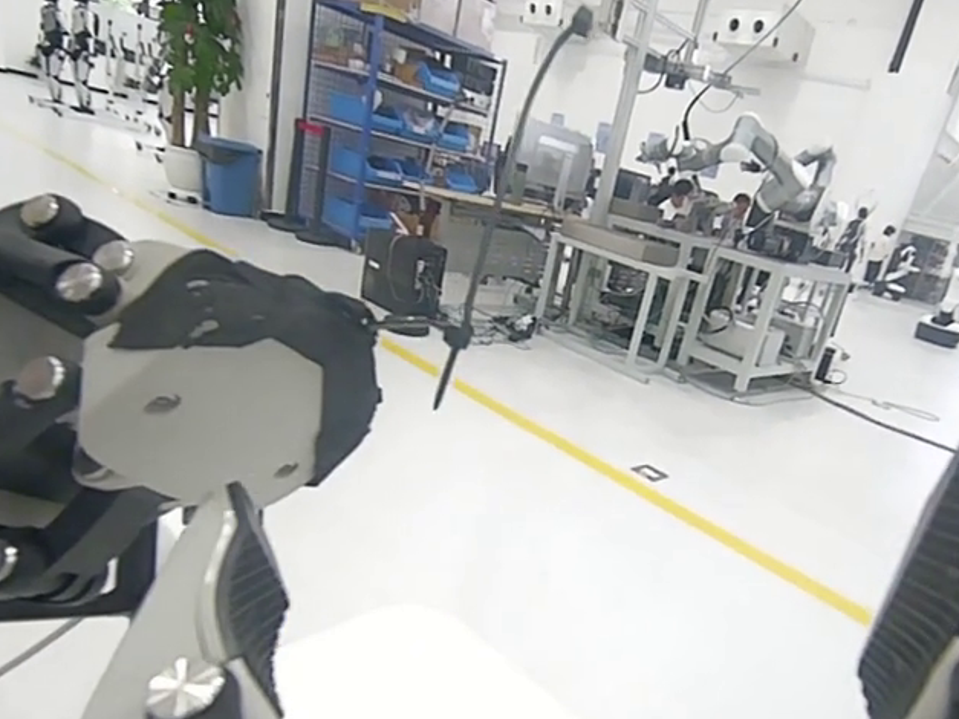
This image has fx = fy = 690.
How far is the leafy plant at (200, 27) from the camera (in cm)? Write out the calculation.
Actual size ≈ 53.7 cm
Opposite edges: (159, 33), (241, 23)
Size in the image = √((241 - 159)² + (33 - 23)²) = 83 px
Distance = focal length × actual size / size in the image = 690 × 53.7 / 83 = 446.4 cm
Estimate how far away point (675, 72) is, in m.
4.358
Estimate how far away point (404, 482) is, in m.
2.180
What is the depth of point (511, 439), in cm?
270.0
